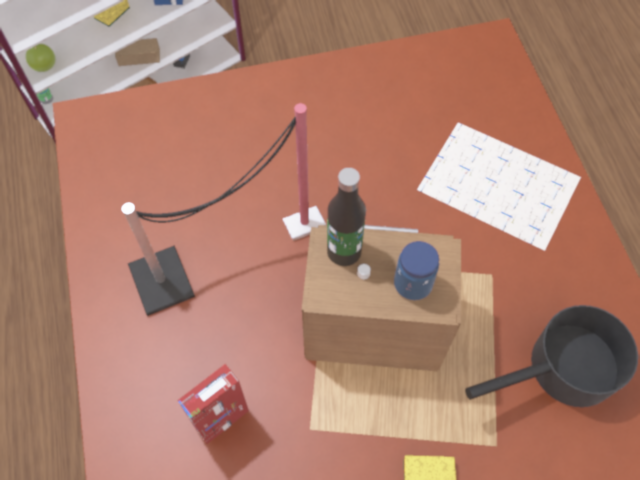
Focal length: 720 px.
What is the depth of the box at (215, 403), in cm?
114.5
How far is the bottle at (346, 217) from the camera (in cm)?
109.9
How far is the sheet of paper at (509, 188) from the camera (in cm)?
155.6
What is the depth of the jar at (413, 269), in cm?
111.6
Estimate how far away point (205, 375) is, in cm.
138.0
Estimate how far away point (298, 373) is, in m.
1.381
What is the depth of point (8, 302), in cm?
214.9
